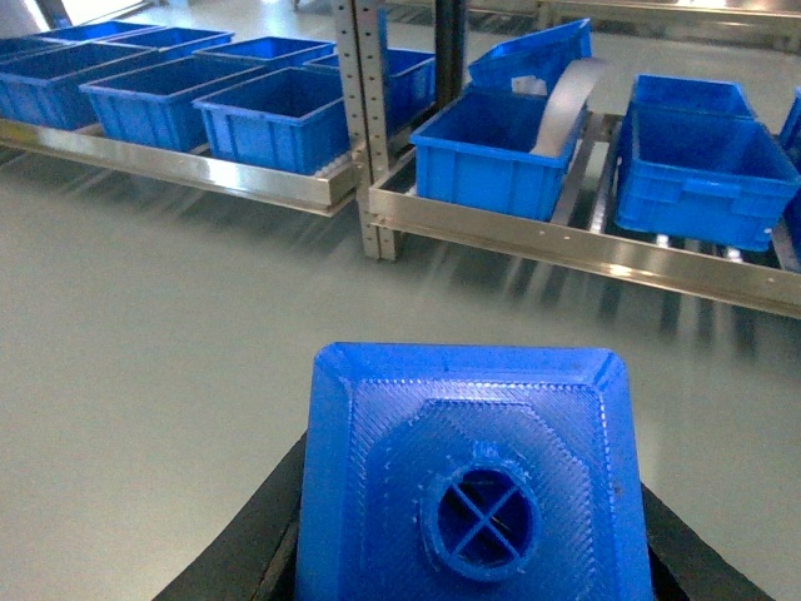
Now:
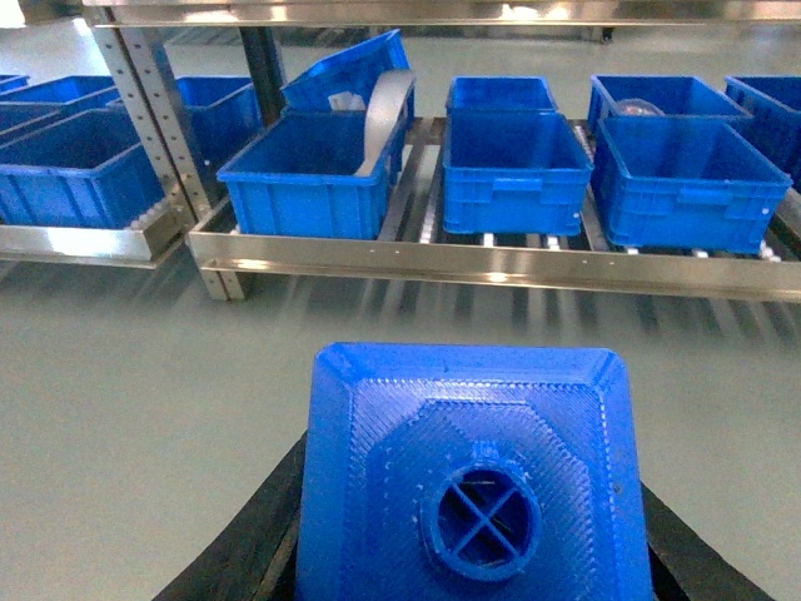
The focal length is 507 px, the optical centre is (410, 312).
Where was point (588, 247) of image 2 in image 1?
[778, 265]
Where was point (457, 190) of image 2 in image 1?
[641, 186]
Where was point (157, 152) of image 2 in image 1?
[355, 110]
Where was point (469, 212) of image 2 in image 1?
[649, 209]
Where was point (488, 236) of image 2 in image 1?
[662, 237]
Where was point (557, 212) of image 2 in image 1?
[747, 224]
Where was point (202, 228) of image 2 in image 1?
[381, 186]
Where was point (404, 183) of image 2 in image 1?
[575, 174]
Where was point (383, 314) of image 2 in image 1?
[526, 297]
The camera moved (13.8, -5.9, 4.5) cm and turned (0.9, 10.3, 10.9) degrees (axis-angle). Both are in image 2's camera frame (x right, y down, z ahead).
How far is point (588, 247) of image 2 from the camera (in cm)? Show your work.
Match in image 1: (778, 265)
Lens distortion: small
Without the rotation = (778, 265) rotated by (-0.9, -10.3, -10.9) degrees = (641, 224)
Disparity in x = 641 − 588 = 53 px
Pixels from centre = 641 − 410 = 231 px
Depth = (focal length × move right − pixels from centre × move ahead) ÷ disparity = (507 × 13.8 − 231 × 4.5) ÷ 53 = (6996.6 − 1039.5) ÷ 53 = 5957.1 ÷ 53 = 112.4 cm
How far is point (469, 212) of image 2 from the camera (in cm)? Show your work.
Match in image 1: (649, 209)
Lens distortion: small
Without the rotation = (649, 209) rotated by (-0.9, -10.3, -10.9) degrees = (524, 191)
Disparity in x = 524 − 469 = 55 px
Pixels from centre = 524 − 410 = 114 px
Depth = (focal length × move right − pixels from centre × move ahead) ÷ disparity = (507 × 13.8 − 114 × 4.5) ÷ 55 = (6996.6 − 513) ÷ 55 = 6483.6 ÷ 55 = 117.9 cm
